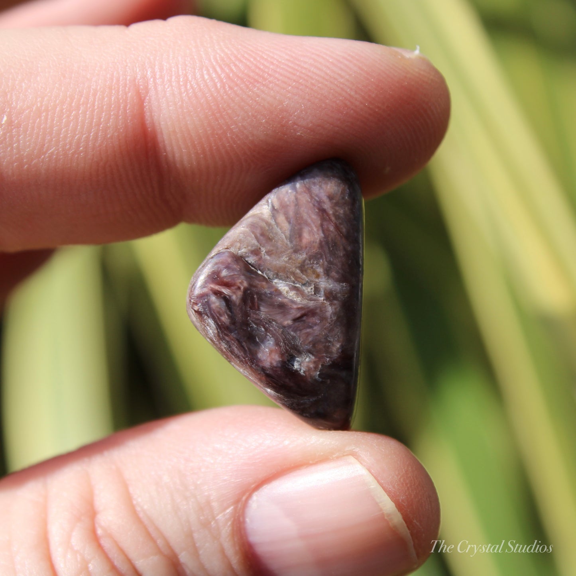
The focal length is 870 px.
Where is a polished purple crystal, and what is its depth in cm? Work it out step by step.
Pixel: (291, 293)
Edge pixels: (289, 408), (298, 173)
Apparent size = sqrt((298 - 289)**2 + (408 - 173)**2) = 235 px
True size ~ 2.2 cm
Depth = focal length * true size / apparent size = 870 * 2.2 / 235 = 8.1 cm
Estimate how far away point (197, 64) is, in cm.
9.1
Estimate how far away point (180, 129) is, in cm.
9.2
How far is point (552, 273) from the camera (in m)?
0.106
